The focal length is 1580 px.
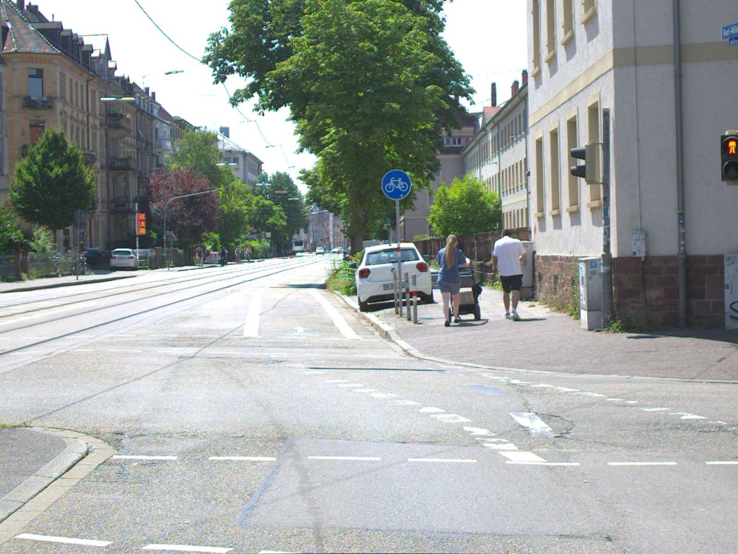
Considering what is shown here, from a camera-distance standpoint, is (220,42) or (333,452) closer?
(333,452)

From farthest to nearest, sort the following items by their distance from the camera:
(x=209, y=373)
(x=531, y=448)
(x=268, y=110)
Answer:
(x=268, y=110) → (x=209, y=373) → (x=531, y=448)

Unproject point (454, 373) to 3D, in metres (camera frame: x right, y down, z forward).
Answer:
(1.04, 1.16, 19.26)

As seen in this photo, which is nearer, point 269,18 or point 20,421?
point 20,421

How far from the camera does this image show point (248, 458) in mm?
11282

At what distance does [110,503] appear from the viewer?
945cm

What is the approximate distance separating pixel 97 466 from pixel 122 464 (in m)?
0.19

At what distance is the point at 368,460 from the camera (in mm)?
11144

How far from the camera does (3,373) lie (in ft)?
61.0

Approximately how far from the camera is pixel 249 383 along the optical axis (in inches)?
678

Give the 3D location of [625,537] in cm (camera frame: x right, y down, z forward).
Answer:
(139, 140, 859)

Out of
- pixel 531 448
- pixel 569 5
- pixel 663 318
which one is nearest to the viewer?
pixel 531 448

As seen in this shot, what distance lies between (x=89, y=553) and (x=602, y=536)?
2731 mm

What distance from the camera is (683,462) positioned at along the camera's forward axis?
11.3 meters

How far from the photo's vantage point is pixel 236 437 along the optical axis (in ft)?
40.3

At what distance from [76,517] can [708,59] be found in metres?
16.0

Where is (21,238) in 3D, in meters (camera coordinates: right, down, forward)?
(-16.09, -1.76, 73.07)

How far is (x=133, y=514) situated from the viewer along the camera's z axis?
9.05m

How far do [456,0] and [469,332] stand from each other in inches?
1527

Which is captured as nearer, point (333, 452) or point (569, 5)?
point (333, 452)

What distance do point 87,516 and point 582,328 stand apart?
16784 millimetres

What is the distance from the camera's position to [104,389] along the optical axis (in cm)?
1648

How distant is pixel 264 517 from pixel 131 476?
1.88 meters
